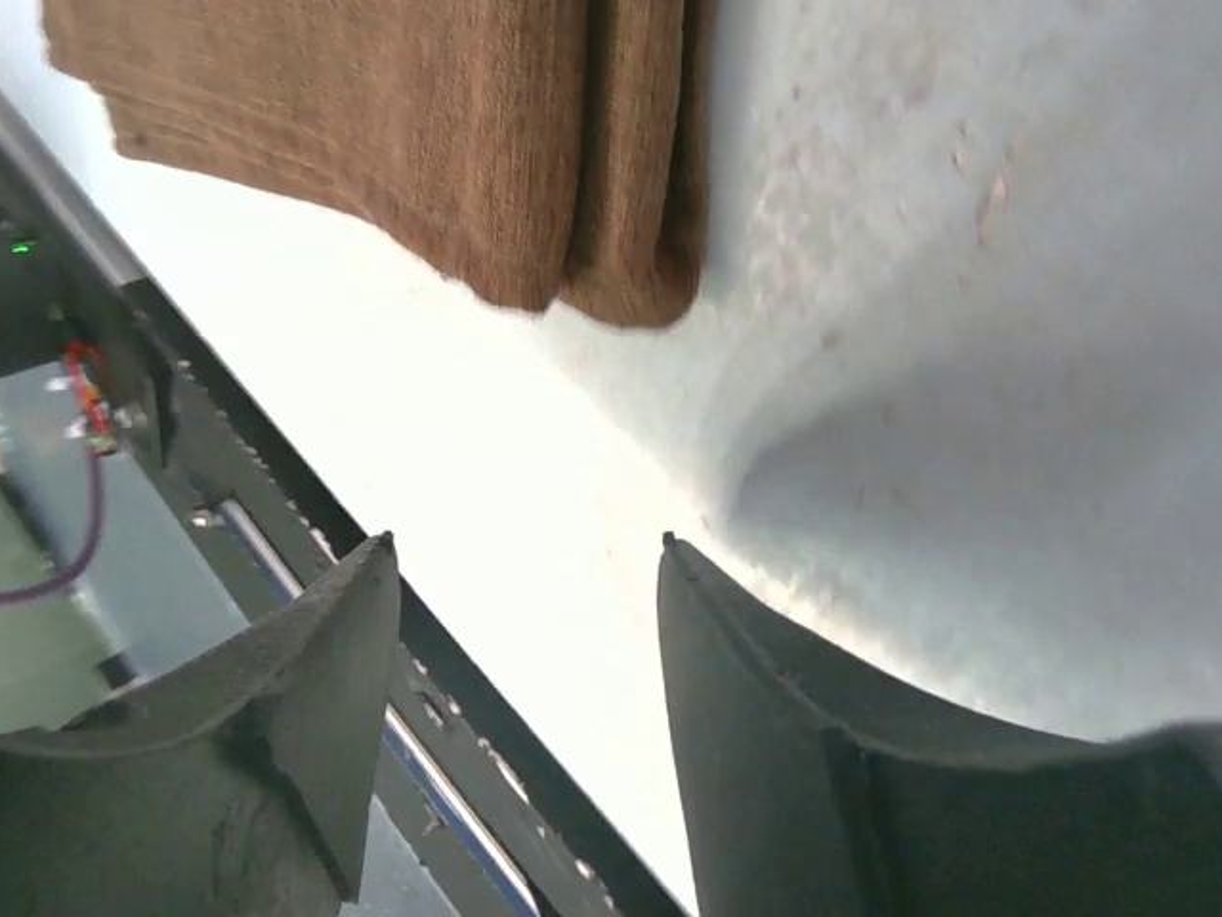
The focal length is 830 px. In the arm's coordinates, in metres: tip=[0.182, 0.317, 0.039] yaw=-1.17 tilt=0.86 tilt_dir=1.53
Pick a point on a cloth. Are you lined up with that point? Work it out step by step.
Cloth: pixel (485, 123)
Where the gripper would land if it went straight down: (631, 490)
Gap right in the image ~ -0.021 m
Gap up in the image ~ 0.070 m
Image right, in the arm's axes = (cos(yaw), sin(yaw)) = (cos(-1.17), sin(-1.17)) = (0.390, -0.921)
Image up, in the arm's axes = (-sin(yaw), cos(yaw)) = (0.921, 0.390)
Move = gap right * image right + gap up * image up = -0.021 * (0.390, -0.921) + 0.070 * (0.921, 0.390) = (0.056, 0.047) m
Goal = tip + move = (0.182, 0.317) + (0.056, 0.047) = (0.238, 0.364) m
Distance to move = sqrt(0.056**2 + 0.047**2) = 0.073 m
Lined up (within 0.02 m)? 0.073 >= 0.02, so no
